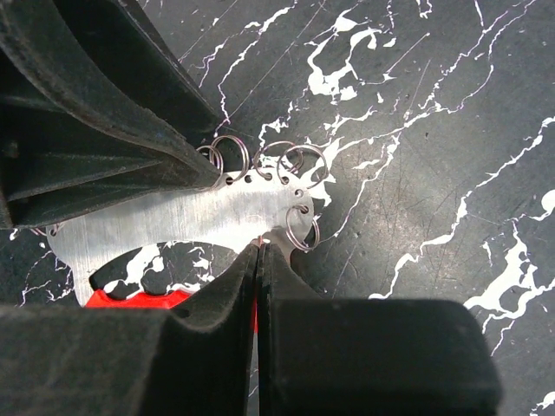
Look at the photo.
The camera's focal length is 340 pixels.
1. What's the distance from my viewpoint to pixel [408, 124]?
Around 16.2 cm.
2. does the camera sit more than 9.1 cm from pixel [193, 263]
Yes.
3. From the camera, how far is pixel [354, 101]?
Depth: 16.6 cm.
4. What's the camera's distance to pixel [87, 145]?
Pixel [87, 145] sits about 10.6 cm away.
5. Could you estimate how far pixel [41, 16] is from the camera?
About 6.3 cm from the camera.
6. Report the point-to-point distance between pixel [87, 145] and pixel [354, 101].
About 11.8 cm, straight-line.
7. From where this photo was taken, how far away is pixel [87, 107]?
Pixel [87, 107] sits about 7.7 cm away.
